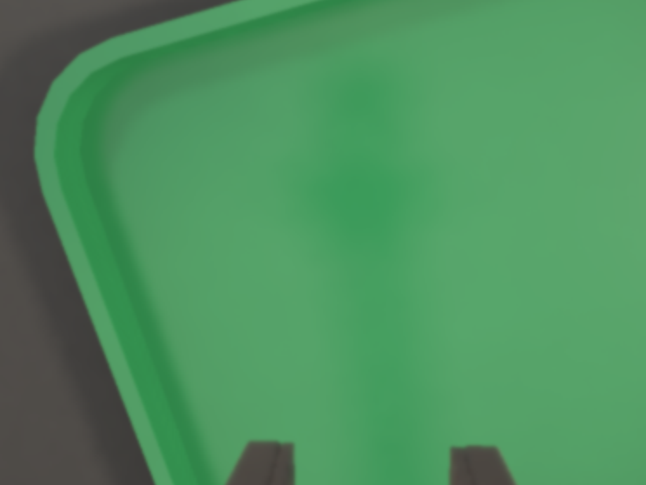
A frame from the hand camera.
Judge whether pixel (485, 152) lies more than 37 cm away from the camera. No.
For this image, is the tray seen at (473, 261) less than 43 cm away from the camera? Yes.
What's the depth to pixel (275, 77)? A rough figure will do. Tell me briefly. Looks like 19 cm.
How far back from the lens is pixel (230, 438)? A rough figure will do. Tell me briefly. 22 cm.
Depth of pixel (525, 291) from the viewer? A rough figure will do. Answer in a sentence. Pixel (525, 291) sits about 20 cm away.
